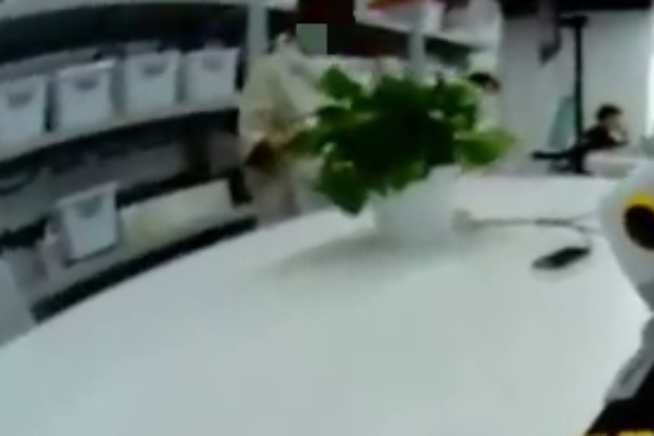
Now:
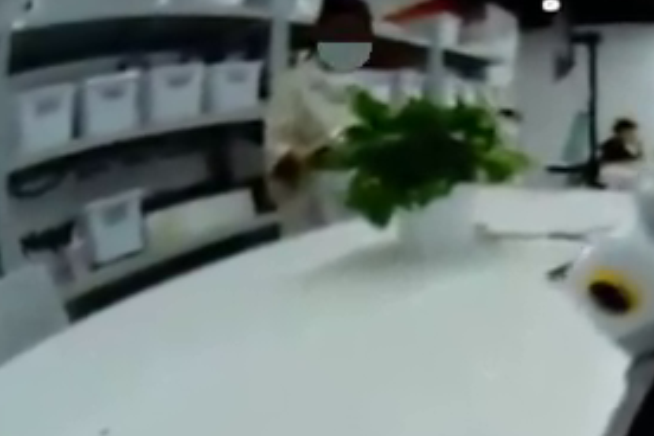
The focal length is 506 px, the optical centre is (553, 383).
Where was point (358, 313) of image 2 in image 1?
[327, 308]
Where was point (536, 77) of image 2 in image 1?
[520, 63]
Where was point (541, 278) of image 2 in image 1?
[528, 267]
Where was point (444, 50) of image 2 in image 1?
[425, 36]
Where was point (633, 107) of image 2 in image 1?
[618, 93]
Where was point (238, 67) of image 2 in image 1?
[214, 55]
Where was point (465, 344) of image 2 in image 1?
[443, 342]
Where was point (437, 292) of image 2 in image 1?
[413, 283]
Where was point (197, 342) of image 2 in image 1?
[155, 343]
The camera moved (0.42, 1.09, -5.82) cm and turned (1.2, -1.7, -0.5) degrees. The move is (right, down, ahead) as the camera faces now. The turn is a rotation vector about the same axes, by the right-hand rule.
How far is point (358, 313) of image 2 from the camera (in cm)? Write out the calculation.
Same point in image 1: (327, 308)
Lens distortion: too large to triangulate
Depth ≈ 59.0 cm
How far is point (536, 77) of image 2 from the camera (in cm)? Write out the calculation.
Same point in image 1: (520, 63)
Lens distortion: too large to triangulate
Depth ≈ 460.1 cm
